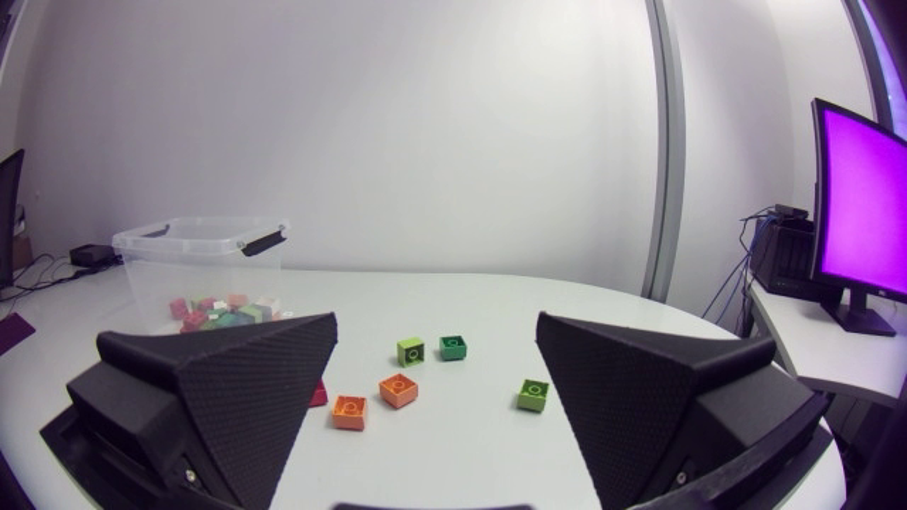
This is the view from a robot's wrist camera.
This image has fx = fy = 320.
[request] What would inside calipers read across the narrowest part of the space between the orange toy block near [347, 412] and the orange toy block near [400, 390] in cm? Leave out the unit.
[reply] 2.5
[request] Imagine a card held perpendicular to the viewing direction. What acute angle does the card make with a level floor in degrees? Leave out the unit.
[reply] 75
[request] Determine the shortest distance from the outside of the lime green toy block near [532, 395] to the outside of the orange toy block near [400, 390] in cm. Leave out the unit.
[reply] 10.9
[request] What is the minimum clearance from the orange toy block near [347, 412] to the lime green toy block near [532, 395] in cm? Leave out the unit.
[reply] 16.3
